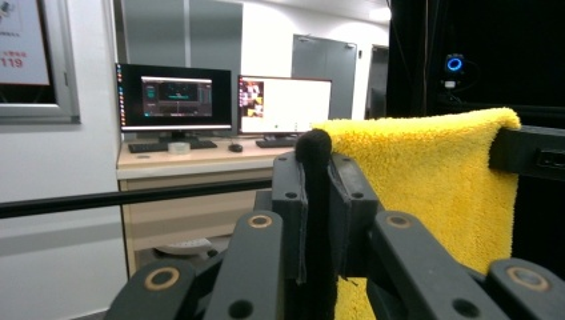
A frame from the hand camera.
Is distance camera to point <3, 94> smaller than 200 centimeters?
Yes.

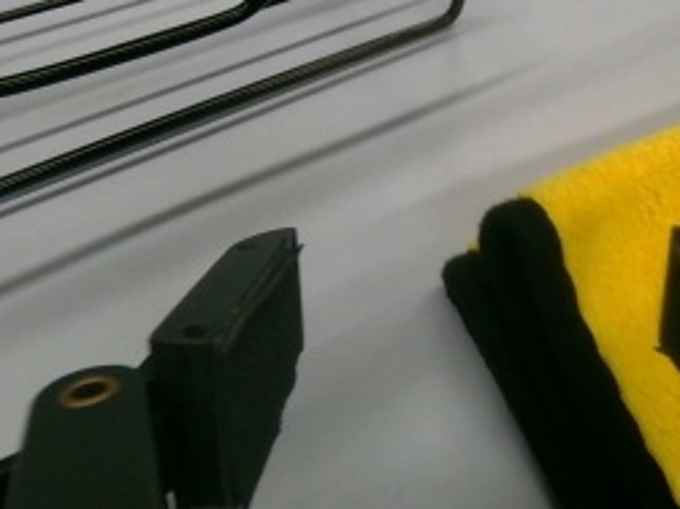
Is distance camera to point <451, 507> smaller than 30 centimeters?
Yes.

